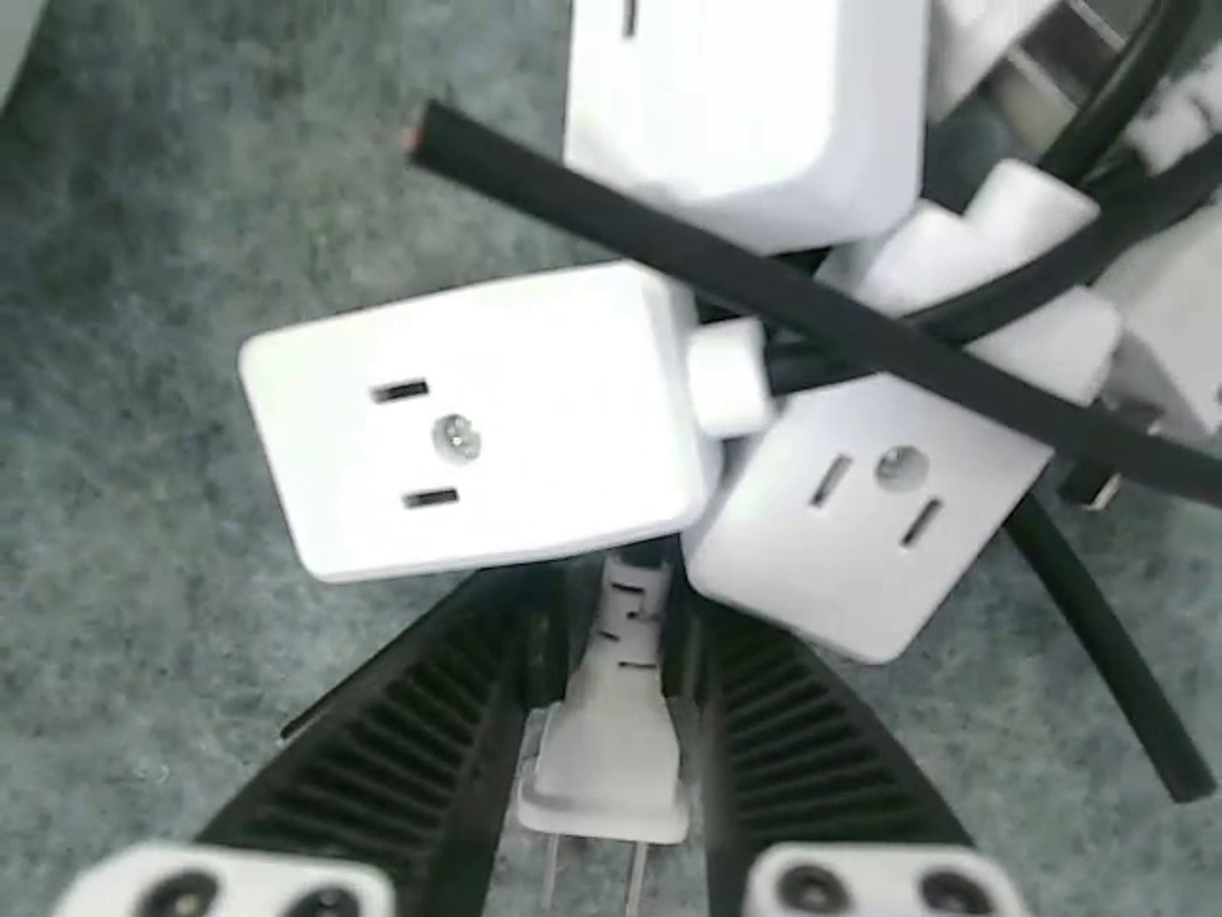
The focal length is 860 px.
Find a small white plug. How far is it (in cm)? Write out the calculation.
Location: (506, 421)
Opposite edges: (272, 467), (689, 388)
Span in the image = √((689 − 272)² + (467 − 388)²) = 424 px
True span ≈ 4.8 cm
Distance from the camera = focal length × true span / span in the image = 860 × 4.8 / 424 = 9.7 cm
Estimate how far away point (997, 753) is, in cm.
13.4
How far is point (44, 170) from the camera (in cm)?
10.7
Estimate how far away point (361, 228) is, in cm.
11.0
